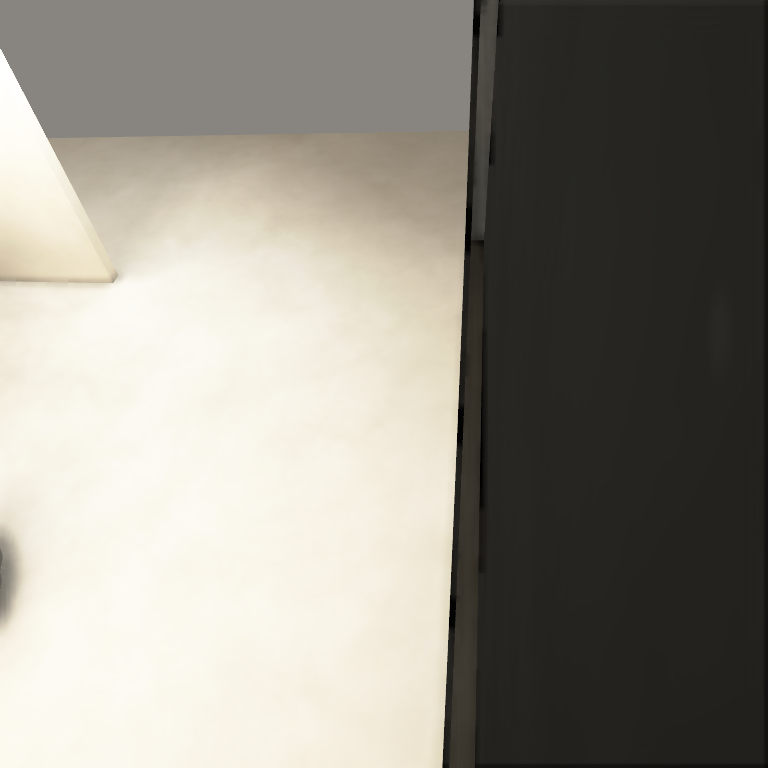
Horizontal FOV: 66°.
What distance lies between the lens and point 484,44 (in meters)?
1.787

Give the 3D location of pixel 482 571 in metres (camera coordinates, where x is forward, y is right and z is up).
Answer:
(1.193, 0.199, -0.378)

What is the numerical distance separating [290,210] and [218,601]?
1700 millimetres

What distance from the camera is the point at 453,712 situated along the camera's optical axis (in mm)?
1245

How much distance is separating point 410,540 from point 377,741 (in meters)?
0.452

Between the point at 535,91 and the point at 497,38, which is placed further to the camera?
the point at 497,38

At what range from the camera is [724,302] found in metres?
0.116

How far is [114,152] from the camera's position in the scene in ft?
9.985

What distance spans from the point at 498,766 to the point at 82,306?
7.110ft

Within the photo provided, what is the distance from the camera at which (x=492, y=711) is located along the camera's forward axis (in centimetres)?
73.1

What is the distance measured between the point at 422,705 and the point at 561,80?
4.106 feet

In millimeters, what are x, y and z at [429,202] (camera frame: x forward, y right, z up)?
(2517, 194, 773)

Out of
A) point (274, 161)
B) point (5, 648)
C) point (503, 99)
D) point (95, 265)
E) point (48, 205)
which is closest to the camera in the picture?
point (503, 99)

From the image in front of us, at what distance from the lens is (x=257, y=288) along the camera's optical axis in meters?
2.225

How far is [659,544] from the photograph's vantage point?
148 millimetres

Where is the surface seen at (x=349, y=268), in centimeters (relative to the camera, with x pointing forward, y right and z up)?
(226.2, -13.2, 44.2)

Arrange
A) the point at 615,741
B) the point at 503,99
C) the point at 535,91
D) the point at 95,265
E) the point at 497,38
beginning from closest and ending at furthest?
the point at 615,741 < the point at 535,91 < the point at 503,99 < the point at 497,38 < the point at 95,265

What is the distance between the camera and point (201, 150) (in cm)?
298.5

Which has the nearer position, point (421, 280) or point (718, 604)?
point (718, 604)

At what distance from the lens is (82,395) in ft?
6.332

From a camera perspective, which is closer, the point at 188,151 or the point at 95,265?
the point at 95,265

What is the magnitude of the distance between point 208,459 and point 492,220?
103.2cm

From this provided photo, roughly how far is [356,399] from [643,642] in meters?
1.679
